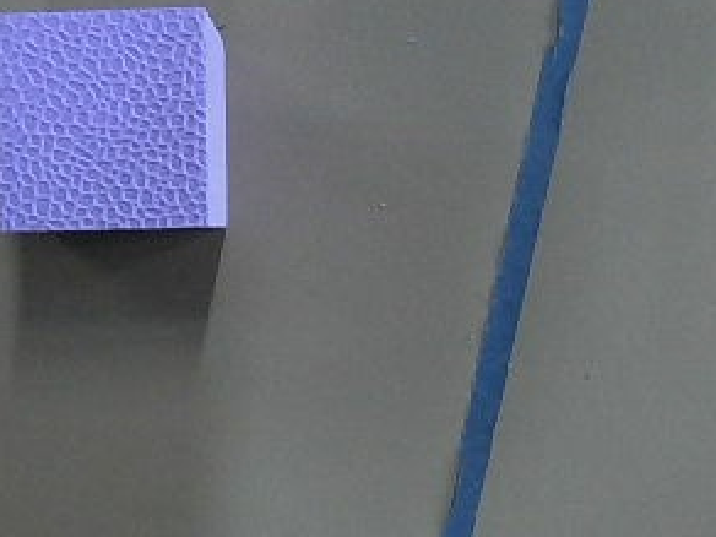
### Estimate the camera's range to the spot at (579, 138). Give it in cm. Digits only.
36.8

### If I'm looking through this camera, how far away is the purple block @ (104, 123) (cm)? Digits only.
31.2

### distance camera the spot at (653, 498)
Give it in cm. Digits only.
37.1

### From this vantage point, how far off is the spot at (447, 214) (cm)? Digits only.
36.8

